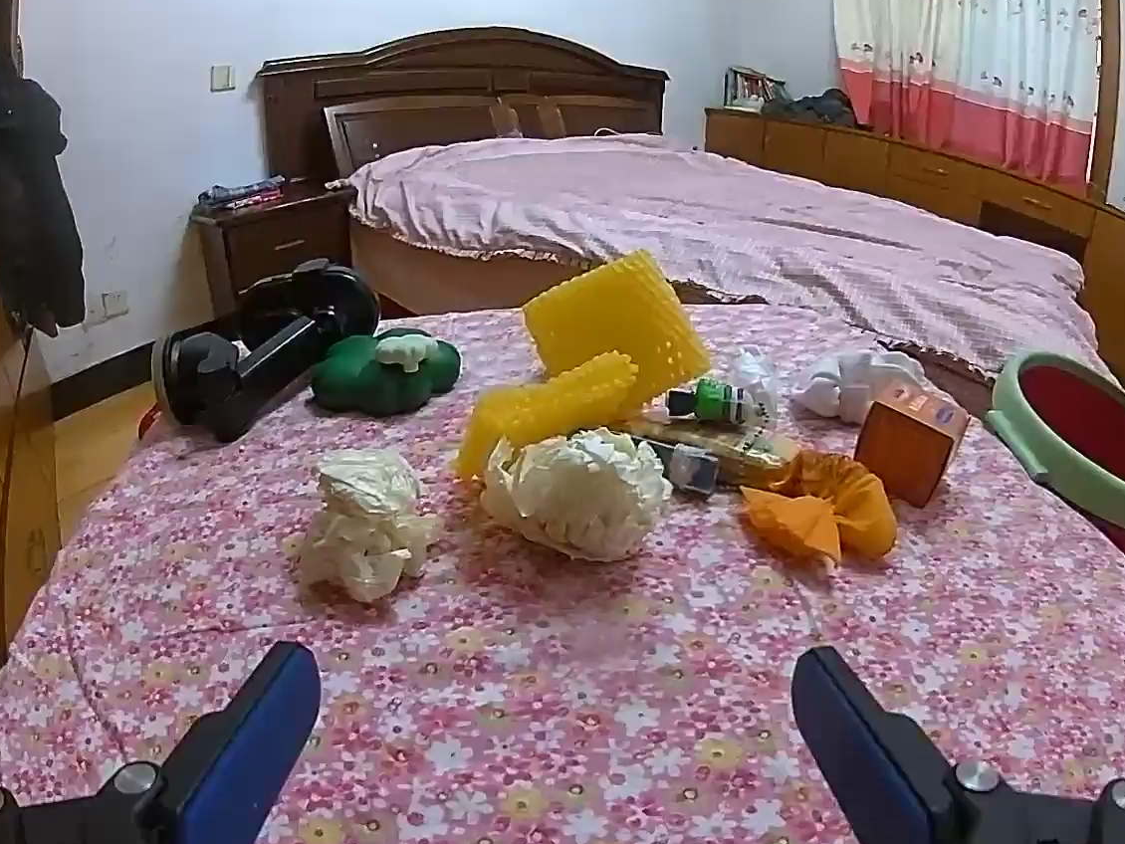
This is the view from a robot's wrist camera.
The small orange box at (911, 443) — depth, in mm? I'd say 269 millimeters.
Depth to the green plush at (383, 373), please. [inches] That's 13.6 inches.
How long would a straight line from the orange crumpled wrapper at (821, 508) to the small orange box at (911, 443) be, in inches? Approximately 2.8 inches.
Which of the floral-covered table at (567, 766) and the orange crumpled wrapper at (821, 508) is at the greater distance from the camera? I think the orange crumpled wrapper.
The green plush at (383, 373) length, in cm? It's about 9.3 centimeters long.
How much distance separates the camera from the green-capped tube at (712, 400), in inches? Maybe 11.5 inches.
